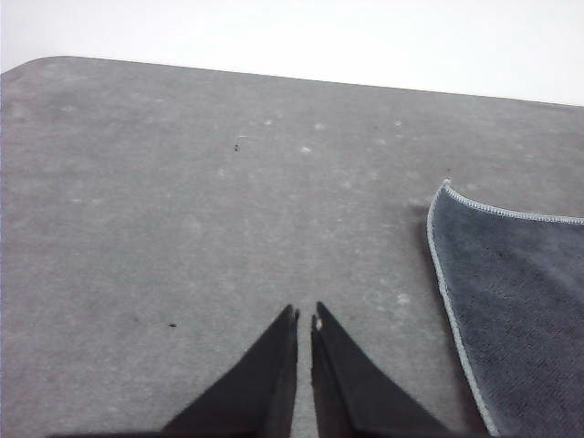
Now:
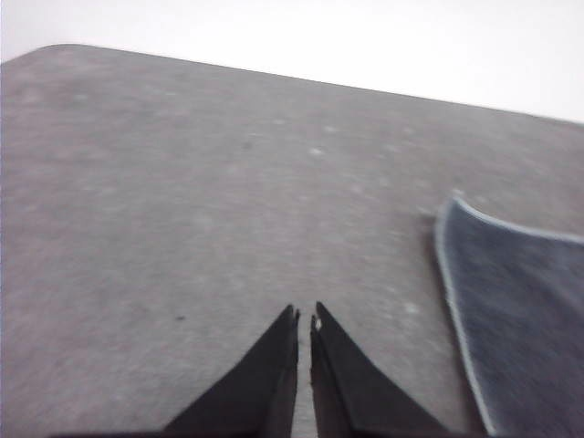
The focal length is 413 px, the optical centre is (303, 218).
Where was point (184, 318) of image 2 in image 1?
[177, 324]
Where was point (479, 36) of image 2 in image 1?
[463, 23]
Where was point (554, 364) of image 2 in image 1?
[548, 347]
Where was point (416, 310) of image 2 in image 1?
[408, 300]
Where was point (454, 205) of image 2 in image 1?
[443, 193]
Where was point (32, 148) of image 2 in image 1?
[20, 164]
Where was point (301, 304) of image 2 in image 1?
[298, 303]
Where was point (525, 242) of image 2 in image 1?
[516, 227]
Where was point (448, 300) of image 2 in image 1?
[439, 288]
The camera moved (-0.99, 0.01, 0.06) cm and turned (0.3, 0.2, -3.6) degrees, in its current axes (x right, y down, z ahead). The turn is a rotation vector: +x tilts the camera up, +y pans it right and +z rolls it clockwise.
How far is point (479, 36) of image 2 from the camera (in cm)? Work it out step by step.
Same point in image 1: (463, 23)
Lens distortion: small
Corrected for the turn = (463, 23) rotated by (-0.3, -0.2, 3.6) degrees = (473, 36)
Shift in x = 473 − 479 = -6 px, too small to triangulate
Depth ≈ 65.7 cm
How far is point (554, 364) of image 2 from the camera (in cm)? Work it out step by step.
Same point in image 1: (548, 347)
Lens distortion: small
Corrected for the turn = (548, 347) rotated by (-0.3, -0.2, 3.6) degrees = (538, 364)
Shift in x = 538 − 554 = -16 px
Pixels from centre = 538 − 303 = 235 px
Depth = (focal length × move right − pixels from centre × move ahead) ÷ shift = (413 × (-0.99) − 235 × 0.06) ÷ (-16) = (-408.87 − 14.1) ÷ (-16) = -422.97 ÷ (-16) = 26.4 cm
